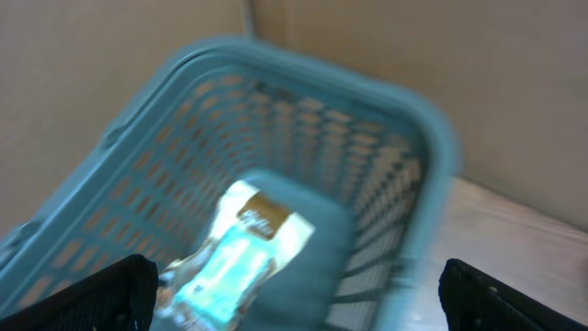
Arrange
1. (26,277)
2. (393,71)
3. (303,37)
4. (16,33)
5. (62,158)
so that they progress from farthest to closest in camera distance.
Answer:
(303,37)
(393,71)
(62,158)
(16,33)
(26,277)

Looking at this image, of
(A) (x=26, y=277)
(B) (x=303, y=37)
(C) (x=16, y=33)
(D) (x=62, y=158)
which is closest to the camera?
(A) (x=26, y=277)

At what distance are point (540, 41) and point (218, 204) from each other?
472 millimetres

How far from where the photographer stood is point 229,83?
354 millimetres

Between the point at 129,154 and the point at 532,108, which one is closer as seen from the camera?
the point at 129,154

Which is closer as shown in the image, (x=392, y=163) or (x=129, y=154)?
(x=129, y=154)

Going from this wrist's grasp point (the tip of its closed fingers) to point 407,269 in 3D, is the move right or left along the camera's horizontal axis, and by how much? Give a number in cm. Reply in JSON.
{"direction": "right", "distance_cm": 8.2}

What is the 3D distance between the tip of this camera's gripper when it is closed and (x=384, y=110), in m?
0.230

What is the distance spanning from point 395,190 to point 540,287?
0.347m

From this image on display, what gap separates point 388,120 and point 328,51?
0.255m

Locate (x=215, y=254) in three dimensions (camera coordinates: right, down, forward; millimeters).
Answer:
(-113, 125, 423)

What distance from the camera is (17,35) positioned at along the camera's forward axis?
0.288 m

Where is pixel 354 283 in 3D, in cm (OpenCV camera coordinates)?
(6.7, 13.4, 33.9)

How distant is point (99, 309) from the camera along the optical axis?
7.2cm

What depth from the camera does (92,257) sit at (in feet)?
0.978

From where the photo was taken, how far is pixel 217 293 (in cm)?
39.2

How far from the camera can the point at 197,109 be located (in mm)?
354

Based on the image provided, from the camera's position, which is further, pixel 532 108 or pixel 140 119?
pixel 532 108

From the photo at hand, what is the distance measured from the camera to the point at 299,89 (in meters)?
0.323

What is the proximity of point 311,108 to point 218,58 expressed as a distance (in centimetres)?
11.6

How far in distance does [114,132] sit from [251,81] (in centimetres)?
15.2

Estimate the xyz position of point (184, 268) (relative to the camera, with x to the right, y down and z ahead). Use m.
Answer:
(-0.160, 0.147, 0.429)

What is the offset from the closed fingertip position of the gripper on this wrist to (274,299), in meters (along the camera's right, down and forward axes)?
(-0.030, 0.163, 0.345)

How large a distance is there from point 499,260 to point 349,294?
314mm

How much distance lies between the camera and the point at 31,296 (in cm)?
25.3

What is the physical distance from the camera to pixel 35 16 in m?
0.294

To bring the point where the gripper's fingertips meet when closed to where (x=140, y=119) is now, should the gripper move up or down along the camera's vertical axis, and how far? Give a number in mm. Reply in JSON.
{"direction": "up", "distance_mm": 78}
